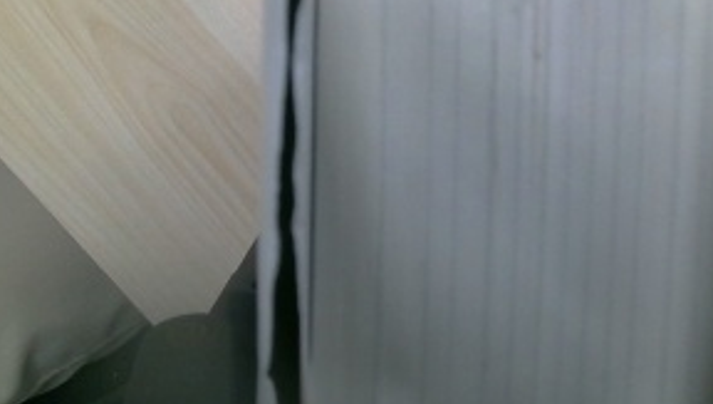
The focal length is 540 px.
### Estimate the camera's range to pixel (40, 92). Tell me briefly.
Approximately 9.8 inches.

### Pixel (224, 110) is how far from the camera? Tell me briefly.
About 9.7 inches.

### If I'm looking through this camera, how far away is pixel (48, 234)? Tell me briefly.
Approximately 13.3 inches.

